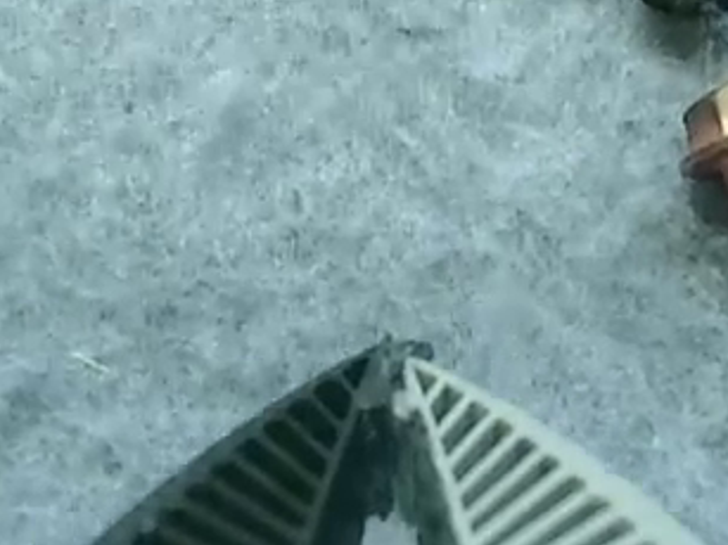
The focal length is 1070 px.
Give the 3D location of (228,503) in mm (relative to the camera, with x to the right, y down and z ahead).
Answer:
(-13, 22, 104)

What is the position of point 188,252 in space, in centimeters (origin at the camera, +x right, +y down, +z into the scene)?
(-2.6, -0.3, 16.4)

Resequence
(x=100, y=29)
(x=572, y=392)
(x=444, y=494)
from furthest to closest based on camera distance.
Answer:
(x=100, y=29), (x=572, y=392), (x=444, y=494)

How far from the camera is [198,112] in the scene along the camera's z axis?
0.552ft

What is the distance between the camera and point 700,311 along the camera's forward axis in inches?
5.95

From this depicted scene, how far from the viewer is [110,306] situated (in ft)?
0.54

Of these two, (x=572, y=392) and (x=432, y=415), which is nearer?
(x=432, y=415)

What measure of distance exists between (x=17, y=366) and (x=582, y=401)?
8.3 centimetres

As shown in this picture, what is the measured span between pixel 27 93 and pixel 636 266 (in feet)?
0.32

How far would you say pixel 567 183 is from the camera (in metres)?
0.16

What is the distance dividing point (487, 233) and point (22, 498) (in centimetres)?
7.7

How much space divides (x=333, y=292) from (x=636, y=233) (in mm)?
46

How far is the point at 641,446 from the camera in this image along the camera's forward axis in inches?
5.86

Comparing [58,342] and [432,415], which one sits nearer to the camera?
[432,415]

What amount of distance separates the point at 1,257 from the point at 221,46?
4.6 centimetres

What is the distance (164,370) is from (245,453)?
5.1 centimetres

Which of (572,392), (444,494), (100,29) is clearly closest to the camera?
(444,494)

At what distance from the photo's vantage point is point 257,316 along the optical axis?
16.0cm

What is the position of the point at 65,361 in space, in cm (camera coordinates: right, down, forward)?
(-4.4, 1.3, 16.3)

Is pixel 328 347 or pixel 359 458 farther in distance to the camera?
pixel 328 347

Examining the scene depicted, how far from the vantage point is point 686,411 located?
0.15m

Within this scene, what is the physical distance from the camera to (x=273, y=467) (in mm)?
111

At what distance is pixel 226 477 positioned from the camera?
109mm
